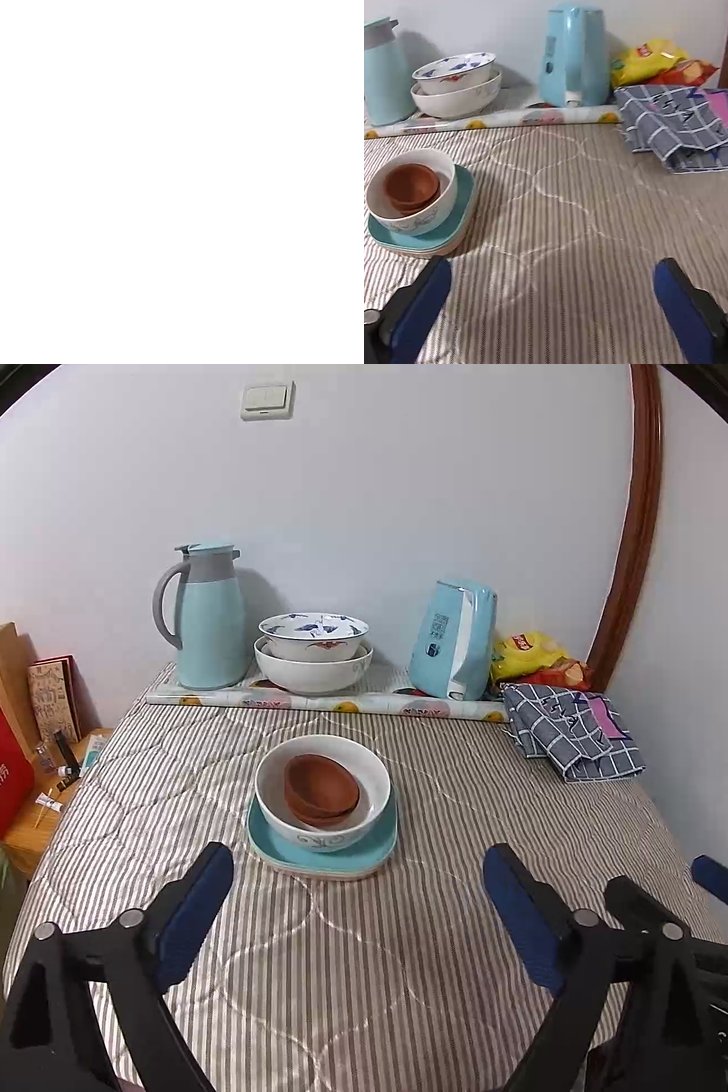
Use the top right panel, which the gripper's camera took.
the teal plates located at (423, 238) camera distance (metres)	0.312
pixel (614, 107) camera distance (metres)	0.501
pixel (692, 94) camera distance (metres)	0.449
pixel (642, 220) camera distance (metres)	0.346
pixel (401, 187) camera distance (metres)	0.323
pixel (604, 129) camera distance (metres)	0.499
